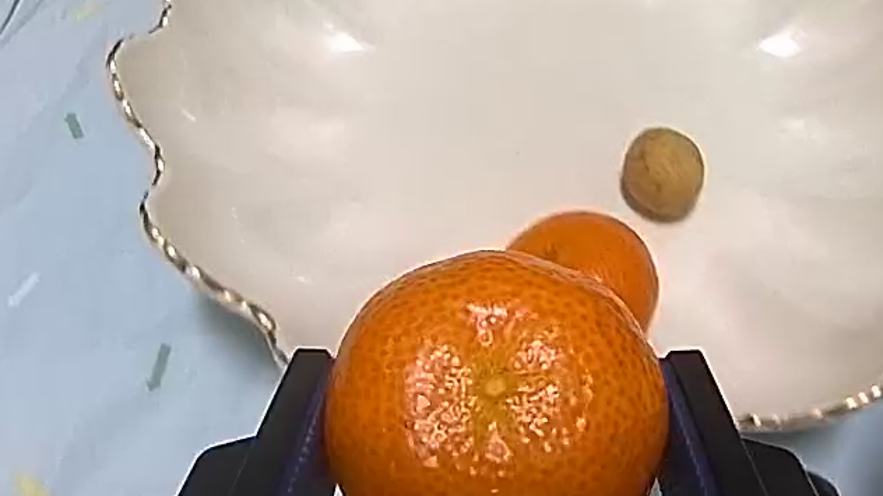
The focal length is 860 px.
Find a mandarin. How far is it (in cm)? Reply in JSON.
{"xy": [493, 391], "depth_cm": 9.6}
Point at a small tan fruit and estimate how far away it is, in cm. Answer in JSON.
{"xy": [664, 171], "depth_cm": 26.5}
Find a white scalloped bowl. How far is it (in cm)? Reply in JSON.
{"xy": [424, 45], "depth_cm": 32.7}
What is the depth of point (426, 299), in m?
0.105
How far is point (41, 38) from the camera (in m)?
0.333
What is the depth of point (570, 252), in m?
0.229
